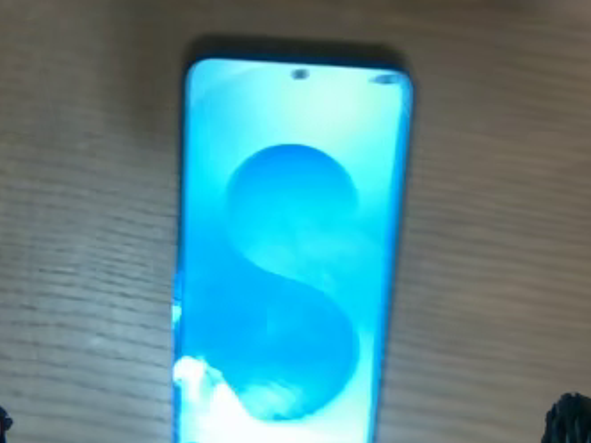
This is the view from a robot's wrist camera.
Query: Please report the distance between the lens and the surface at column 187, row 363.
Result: From where the picture was taken, the surface at column 187, row 363 is about 20.4cm away.
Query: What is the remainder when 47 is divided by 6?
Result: The remainder is 5.
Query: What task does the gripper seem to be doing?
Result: Possibly approaching a phone
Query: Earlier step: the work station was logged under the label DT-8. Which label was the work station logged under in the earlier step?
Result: The work station was logged under the label DT-8.
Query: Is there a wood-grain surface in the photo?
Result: Yes, there is.
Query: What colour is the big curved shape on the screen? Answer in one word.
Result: Blue
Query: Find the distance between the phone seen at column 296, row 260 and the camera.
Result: The phone seen at column 296, row 260 lies at roughly 19.8cm from the camera.
